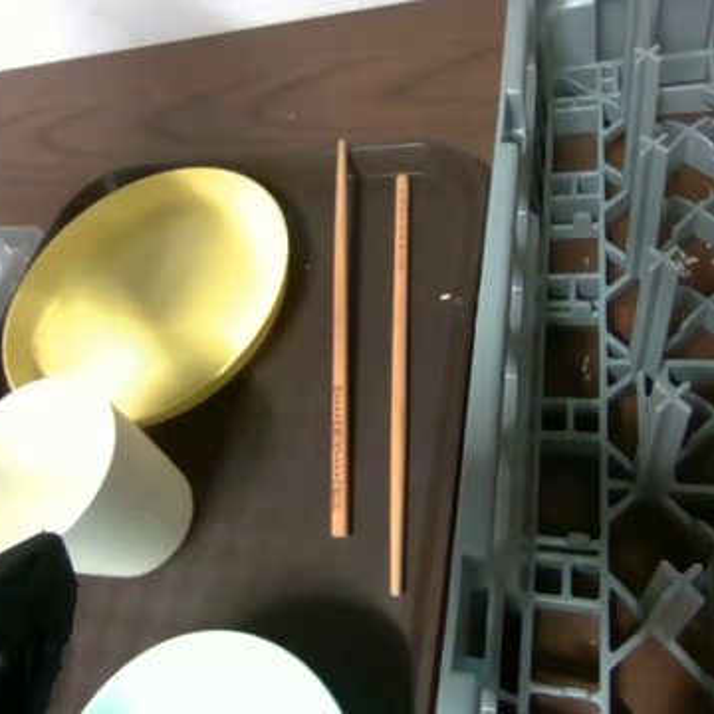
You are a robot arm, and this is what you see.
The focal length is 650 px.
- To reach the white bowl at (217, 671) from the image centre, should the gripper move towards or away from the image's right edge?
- away from
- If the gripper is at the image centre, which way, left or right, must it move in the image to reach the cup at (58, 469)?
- left
